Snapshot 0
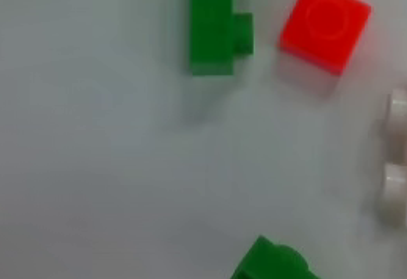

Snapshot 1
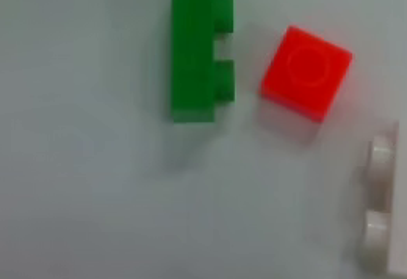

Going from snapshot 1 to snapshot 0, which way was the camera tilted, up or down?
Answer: down
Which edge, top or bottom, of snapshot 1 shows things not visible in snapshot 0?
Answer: top
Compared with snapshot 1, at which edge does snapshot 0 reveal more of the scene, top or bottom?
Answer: bottom
